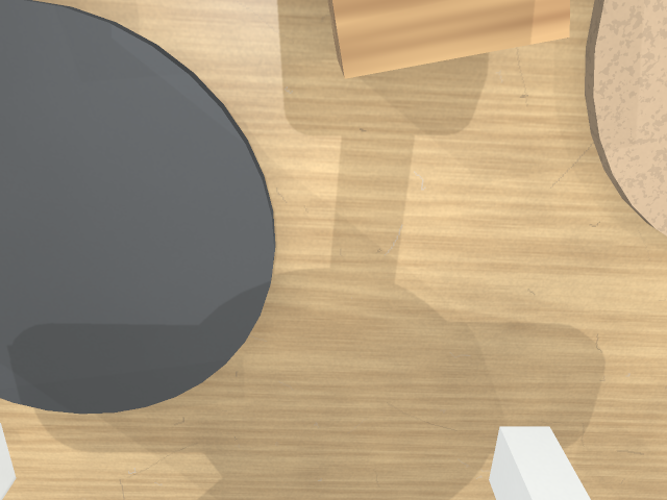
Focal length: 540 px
Let me know the depth of the spot at (29,5). 9.9 cm.
Kindly provide the distance between the spot at (416,271) and the spot at (29,5). 9.6 cm.
Check whether the distance from the camera to the coaster at pixel (119,218) exceeds 19 cm. Nope.
I need to know: is the spot at (6,320) over 7.6 cm from the camera? Yep.
So how far away from us is the spot at (178,144) in this picture? 11.0 cm.
i need the depth for the spot at (244,372) 13.9 cm.
